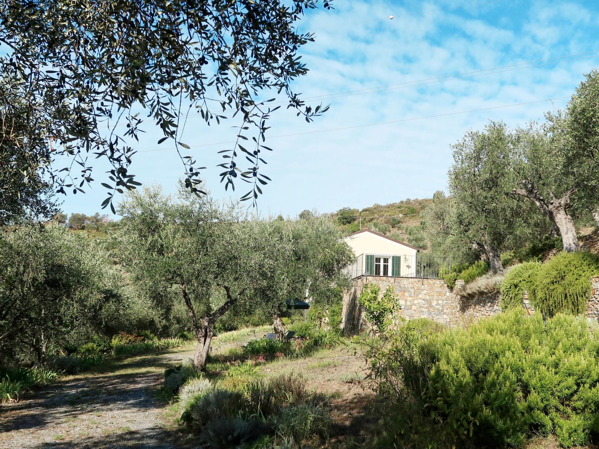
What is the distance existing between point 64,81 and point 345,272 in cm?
2108

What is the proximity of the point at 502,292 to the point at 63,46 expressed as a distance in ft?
48.1

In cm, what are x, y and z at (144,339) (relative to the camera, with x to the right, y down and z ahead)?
(-980, 732, 2822)

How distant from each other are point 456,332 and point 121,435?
21.7 ft

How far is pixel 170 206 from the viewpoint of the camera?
14408 mm

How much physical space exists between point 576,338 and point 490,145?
13509mm

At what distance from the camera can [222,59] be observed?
396 centimetres

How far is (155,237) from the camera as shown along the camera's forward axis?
45.9 ft

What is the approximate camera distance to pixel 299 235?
2320 centimetres

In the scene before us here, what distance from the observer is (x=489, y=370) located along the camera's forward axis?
5.90m

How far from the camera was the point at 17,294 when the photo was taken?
13.3 metres

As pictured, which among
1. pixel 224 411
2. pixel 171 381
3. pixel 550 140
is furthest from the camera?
pixel 550 140

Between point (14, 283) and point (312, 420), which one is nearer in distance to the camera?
point (312, 420)

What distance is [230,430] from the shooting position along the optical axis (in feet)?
23.9

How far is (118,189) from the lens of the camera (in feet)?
12.5

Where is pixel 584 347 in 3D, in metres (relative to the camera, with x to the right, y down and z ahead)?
(4.14, 1.79, 6.08)

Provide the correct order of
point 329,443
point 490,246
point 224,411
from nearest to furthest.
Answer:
point 329,443 → point 224,411 → point 490,246

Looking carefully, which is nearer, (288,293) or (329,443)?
(329,443)

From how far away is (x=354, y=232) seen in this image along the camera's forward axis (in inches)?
1468

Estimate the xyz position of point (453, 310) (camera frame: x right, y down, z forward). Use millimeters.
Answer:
(7763, 4319, 21350)

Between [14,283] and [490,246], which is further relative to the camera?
[490,246]

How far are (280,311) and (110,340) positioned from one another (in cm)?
1096

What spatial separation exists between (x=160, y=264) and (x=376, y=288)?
8.30 m
